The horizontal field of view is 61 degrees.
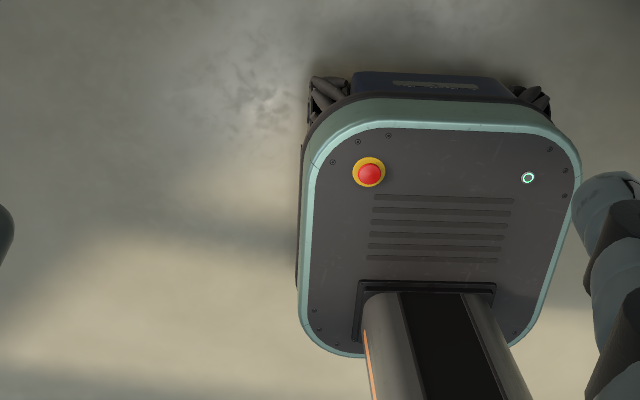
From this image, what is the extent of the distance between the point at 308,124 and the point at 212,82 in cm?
18.9

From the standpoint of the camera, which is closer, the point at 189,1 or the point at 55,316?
the point at 189,1

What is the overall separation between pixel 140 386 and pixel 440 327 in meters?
0.853

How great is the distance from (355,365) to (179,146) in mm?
685

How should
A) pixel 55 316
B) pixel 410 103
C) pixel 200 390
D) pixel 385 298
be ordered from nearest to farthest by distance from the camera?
pixel 410 103
pixel 385 298
pixel 55 316
pixel 200 390

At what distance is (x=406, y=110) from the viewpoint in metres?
0.776

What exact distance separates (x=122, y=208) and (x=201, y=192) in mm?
163

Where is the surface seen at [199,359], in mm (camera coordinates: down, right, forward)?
(380, -287, 1300)

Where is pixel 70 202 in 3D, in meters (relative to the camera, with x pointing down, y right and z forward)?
(0.005, -0.492, 1.077)

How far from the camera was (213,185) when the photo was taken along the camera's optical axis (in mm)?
1072

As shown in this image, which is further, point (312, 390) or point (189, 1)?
point (312, 390)

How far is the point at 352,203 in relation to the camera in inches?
32.10

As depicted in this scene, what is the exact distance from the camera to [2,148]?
101.5cm

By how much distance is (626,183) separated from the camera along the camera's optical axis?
0.402ft

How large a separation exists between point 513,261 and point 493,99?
26.1 cm

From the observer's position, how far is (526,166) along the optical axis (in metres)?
0.797

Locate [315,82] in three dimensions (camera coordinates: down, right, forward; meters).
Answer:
(-0.195, -0.007, 0.906)

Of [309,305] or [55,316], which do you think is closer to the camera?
[309,305]

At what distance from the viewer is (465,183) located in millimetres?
807

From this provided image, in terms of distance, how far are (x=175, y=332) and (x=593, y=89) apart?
1010 mm

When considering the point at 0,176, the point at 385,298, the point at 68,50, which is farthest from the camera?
the point at 0,176

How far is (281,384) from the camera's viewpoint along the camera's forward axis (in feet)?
4.440

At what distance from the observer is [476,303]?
2.846 feet
